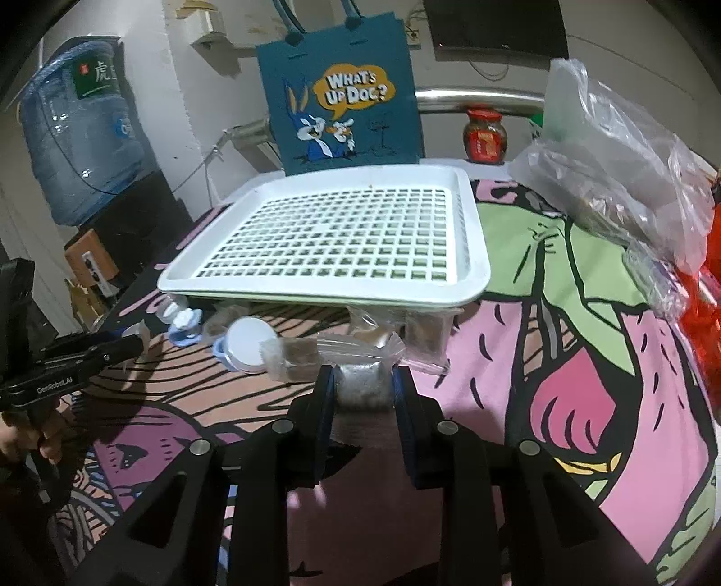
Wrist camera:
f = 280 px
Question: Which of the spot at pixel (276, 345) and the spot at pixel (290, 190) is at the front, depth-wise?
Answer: spot at pixel (276, 345)

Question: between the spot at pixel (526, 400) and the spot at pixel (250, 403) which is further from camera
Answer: spot at pixel (250, 403)

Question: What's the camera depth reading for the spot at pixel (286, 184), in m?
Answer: 0.390

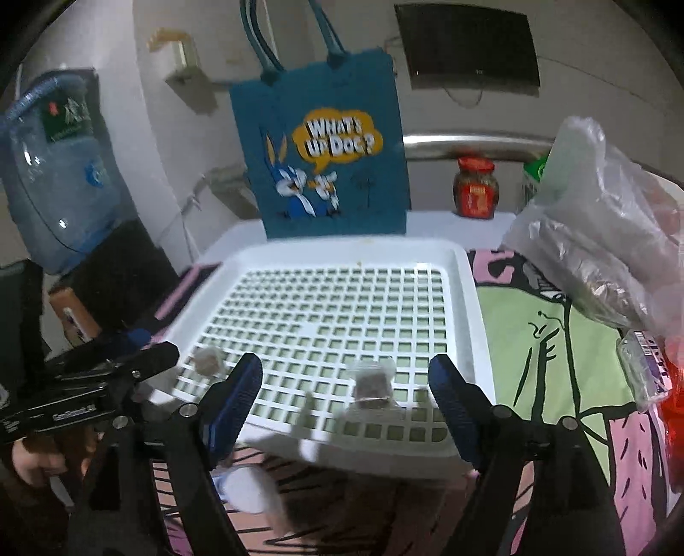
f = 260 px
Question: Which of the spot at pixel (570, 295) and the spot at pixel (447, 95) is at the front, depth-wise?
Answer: spot at pixel (570, 295)

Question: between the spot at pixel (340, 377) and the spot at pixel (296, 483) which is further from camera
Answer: spot at pixel (340, 377)

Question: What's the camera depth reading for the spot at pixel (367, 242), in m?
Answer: 0.322

